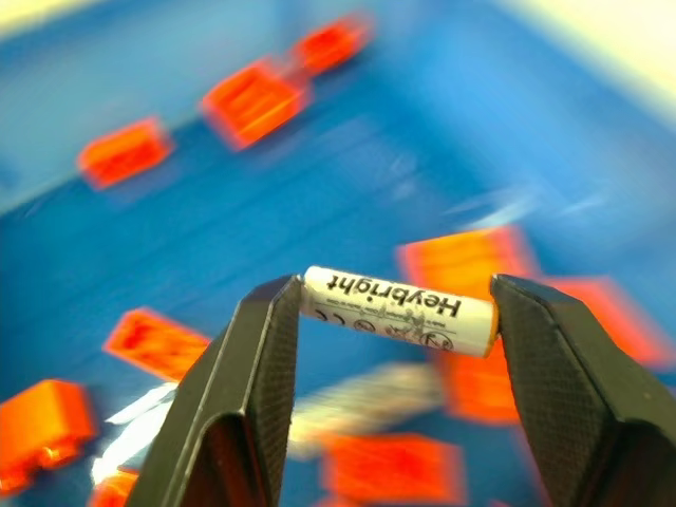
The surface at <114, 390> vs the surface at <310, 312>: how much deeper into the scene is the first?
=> 41 mm
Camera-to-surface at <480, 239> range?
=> 158 mm
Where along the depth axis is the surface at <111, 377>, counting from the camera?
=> 151 mm
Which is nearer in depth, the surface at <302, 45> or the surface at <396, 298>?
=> The surface at <396, 298>
